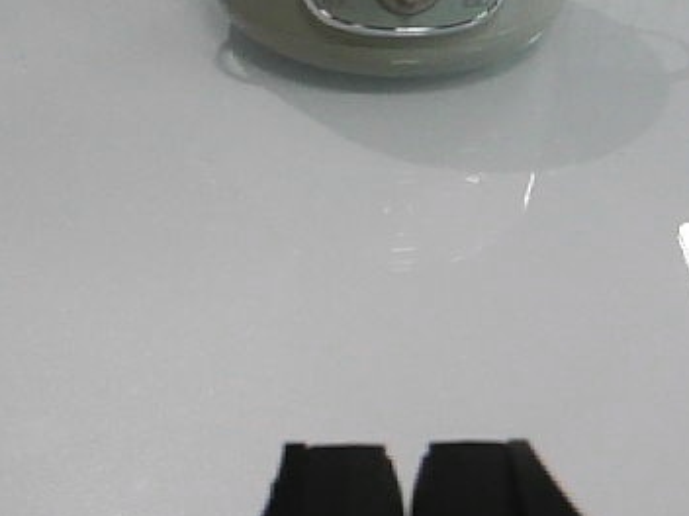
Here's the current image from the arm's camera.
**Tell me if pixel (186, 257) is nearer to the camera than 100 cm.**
yes

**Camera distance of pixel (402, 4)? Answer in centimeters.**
55.1 cm

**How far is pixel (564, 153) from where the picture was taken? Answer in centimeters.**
56.5 cm

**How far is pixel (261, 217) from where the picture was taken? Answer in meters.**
0.508 m

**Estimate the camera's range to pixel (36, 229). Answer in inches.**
19.9 in

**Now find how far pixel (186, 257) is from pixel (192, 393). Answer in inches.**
3.7 in

